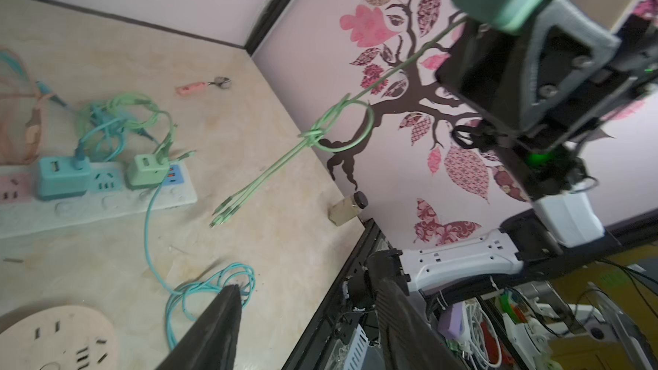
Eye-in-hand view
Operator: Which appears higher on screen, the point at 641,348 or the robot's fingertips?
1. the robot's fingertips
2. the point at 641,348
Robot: 1.
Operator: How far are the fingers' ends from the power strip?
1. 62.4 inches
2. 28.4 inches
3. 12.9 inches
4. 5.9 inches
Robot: 3.
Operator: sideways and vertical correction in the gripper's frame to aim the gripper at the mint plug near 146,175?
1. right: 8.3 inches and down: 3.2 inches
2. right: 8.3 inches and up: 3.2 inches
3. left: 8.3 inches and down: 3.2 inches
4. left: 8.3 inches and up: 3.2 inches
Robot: 3.
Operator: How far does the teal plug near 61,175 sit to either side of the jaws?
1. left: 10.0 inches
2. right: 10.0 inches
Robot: 1.
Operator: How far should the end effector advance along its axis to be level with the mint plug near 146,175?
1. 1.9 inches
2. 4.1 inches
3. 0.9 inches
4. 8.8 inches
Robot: 4.
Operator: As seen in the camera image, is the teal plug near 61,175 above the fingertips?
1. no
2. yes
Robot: 2.
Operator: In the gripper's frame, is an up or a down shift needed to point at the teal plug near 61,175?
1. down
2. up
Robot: 1.
